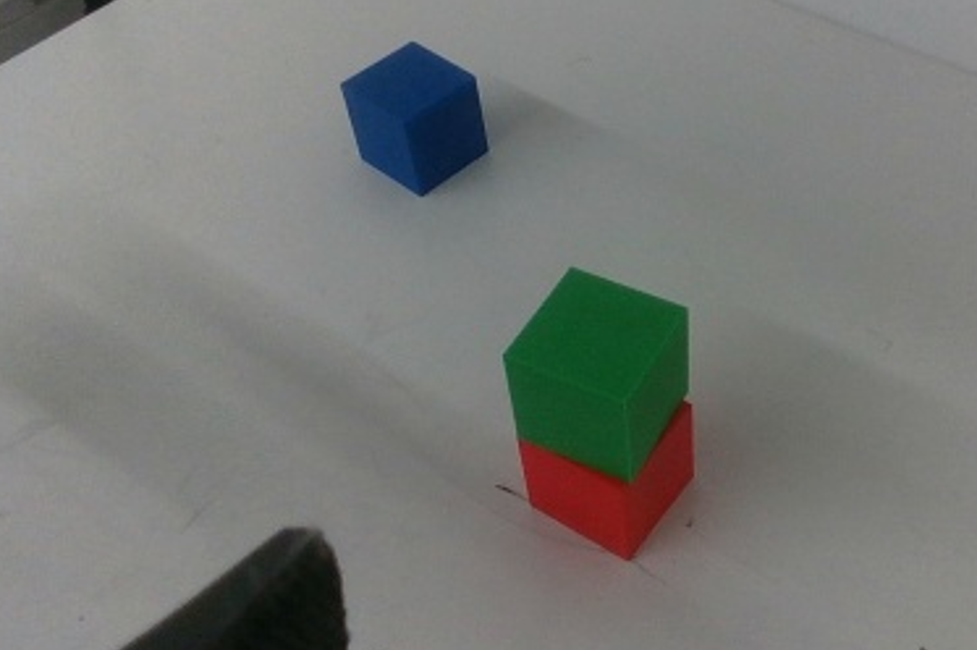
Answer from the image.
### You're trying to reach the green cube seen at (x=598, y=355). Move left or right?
left

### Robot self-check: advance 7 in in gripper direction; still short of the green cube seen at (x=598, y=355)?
yep

